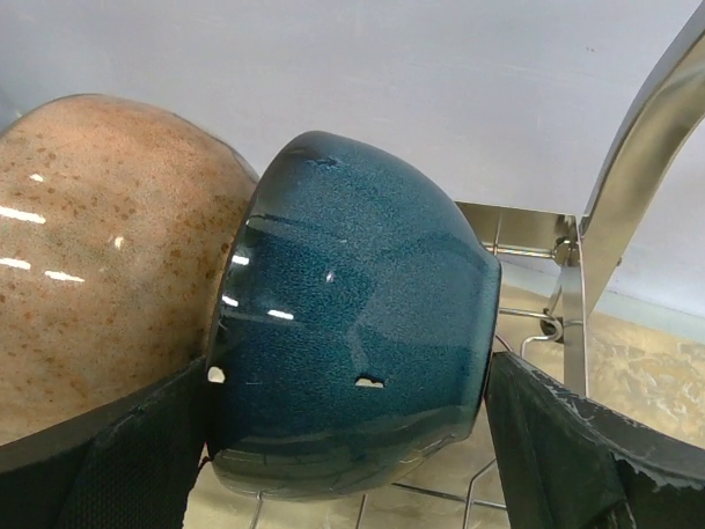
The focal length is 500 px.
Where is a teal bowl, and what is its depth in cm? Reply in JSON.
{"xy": [350, 308], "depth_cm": 11.7}
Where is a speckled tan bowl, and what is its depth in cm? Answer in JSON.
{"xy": [83, 250], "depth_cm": 12.7}
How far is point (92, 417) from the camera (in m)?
0.093
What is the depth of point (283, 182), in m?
0.124
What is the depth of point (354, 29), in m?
0.247
